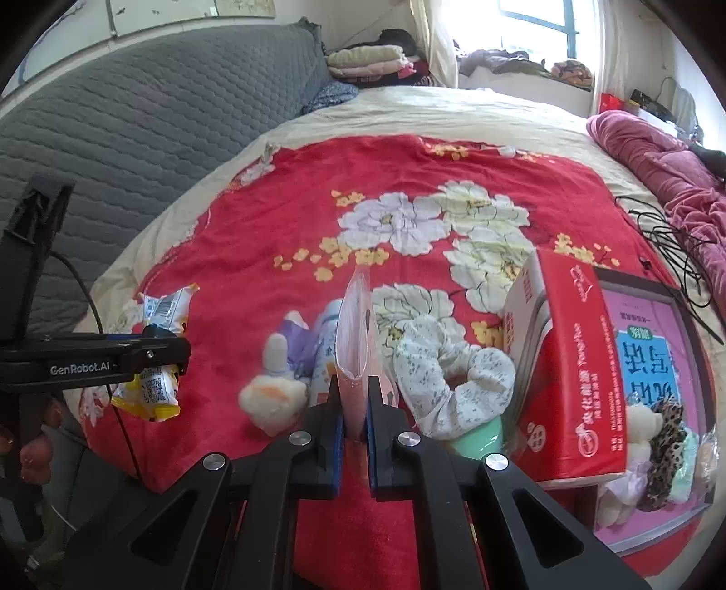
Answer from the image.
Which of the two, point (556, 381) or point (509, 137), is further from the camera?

point (509, 137)

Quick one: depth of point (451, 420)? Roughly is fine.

~7 in

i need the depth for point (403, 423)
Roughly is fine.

~4 in

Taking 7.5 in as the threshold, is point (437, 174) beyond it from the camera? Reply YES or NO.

YES

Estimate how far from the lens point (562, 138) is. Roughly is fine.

~24 in

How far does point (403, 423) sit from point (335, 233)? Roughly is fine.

~13 in

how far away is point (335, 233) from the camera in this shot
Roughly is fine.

~15 in

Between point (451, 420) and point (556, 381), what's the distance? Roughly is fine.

~3 in

